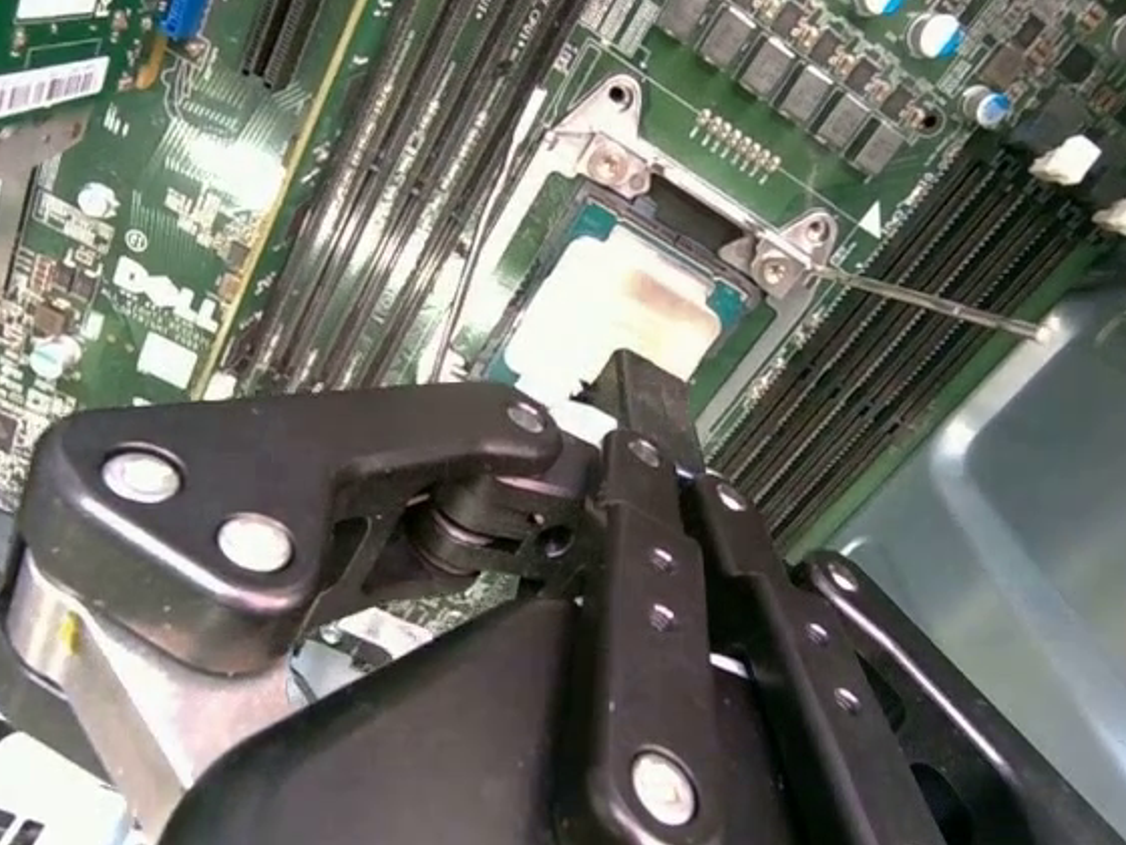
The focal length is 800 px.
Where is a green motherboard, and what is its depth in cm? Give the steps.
Location: (364, 182)
Opposite edges: (11, 264), (1090, 264)
Size in the image = 1090 - 11 = 1079 px
True size ≈ 26.3 cm
Depth = focal length · true size / size in the image = 800 · 26.3 / 1079 = 19.5 cm
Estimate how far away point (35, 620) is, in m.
0.07
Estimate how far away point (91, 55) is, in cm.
13.9
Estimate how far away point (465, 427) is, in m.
0.10
